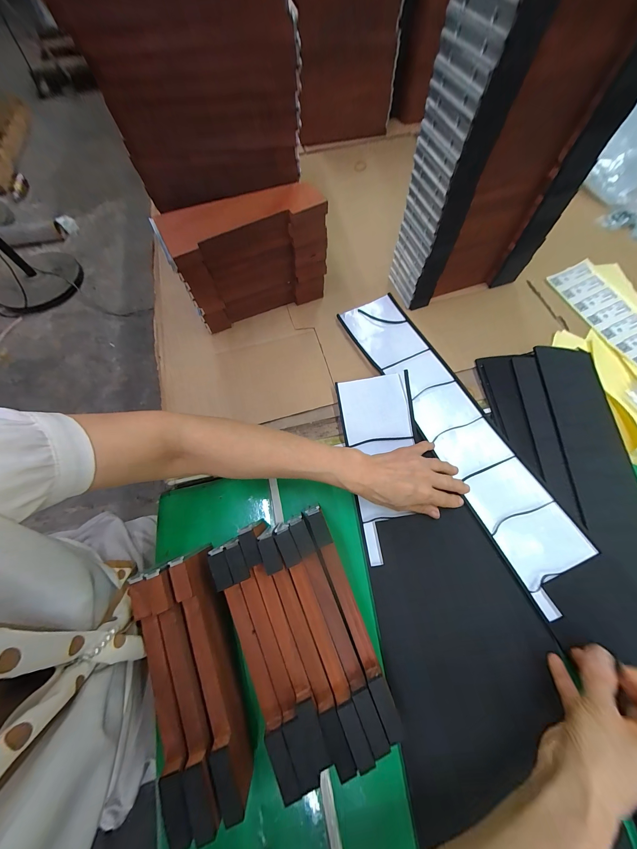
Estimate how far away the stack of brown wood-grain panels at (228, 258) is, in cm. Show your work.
Edge pixels: (155, 232), (327, 203)
Physical size ≈ 25.3 cm
Size in pixels = sqrt((327 - 155)^2 + (232 - 203)^2) = 174 px
Focal length ≈ 280 px
Depth = focal length * physical size / size in pixels = 280 * 25.3 / 174 = 40.7 cm
